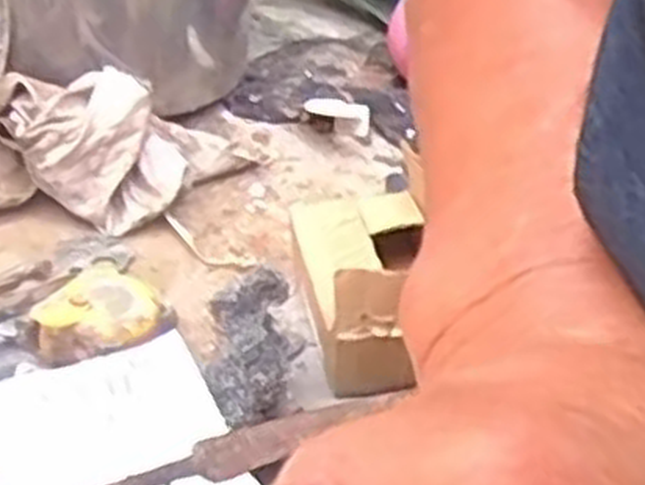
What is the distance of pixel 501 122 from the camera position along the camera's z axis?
0.708 ft

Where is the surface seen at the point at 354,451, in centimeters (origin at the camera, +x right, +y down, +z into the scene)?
(0.4, 2.5, 12.4)

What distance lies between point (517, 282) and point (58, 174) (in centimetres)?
51.6

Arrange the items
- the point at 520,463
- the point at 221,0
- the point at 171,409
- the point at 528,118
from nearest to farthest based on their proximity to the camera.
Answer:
the point at 520,463 → the point at 528,118 → the point at 171,409 → the point at 221,0

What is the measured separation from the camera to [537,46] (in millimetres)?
224

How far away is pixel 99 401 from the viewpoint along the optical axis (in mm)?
501

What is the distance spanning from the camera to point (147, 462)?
48.5cm

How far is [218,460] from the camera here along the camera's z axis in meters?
0.500

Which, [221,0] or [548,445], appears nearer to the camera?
[548,445]

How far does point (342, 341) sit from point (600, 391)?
43.5 cm

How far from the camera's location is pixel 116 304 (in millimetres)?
573

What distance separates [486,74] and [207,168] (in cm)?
52.5

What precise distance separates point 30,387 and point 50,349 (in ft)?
0.212

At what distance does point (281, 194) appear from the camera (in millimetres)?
753

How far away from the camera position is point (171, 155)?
70.9 cm

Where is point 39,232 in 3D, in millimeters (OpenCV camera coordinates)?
(-179, -6, 662)

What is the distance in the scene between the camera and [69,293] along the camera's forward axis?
0.569 m

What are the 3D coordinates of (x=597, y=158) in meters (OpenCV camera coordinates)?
(0.045, -0.014, 0.174)

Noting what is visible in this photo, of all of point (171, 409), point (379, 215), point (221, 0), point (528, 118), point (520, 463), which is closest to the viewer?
point (520, 463)

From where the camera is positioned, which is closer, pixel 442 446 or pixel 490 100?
pixel 442 446

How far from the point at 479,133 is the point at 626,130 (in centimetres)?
5.1

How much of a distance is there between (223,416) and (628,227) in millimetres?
377

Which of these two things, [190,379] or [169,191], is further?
[169,191]
